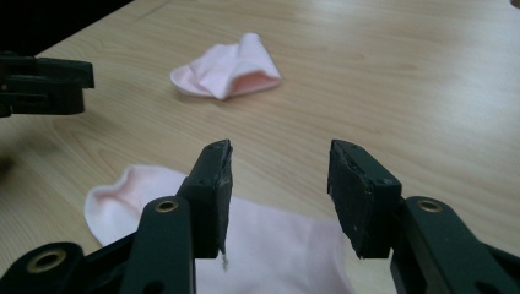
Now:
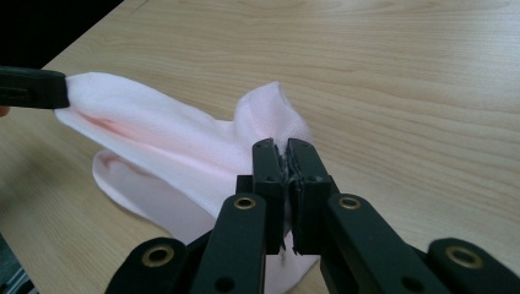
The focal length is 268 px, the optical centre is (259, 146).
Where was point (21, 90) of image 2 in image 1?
moved
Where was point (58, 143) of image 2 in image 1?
[35, 161]
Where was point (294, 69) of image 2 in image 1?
[319, 119]
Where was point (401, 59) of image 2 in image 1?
[430, 129]
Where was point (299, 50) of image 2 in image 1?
[323, 100]
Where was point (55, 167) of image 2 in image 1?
[30, 191]
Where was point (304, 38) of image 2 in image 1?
[328, 87]
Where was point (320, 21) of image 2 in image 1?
[344, 72]
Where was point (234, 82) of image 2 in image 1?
[253, 123]
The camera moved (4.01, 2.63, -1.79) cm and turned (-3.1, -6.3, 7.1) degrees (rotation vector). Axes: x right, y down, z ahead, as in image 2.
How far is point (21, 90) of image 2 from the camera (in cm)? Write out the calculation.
In image 1: it moved, so can't triangulate
Depth ≈ 17.4 cm
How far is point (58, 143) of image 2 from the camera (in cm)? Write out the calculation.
In image 1: (35, 161)
Lens distortion: small
Without the rotation = (35, 161) rotated by (3.1, 6.3, -7.1) degrees = (84, 169)
Disparity in x = 84 - 58 = 26 px
Pixels from centre = 84 - 259 = -175 px
Depth = (focal length × move right - pixels from centre × move ahead) / disparity = (268 × 4.01 - (-175) × (-1.79)) / 26 = (1074.68 - 313.25) / 26 = 761.43 / 26 = 29.3 cm
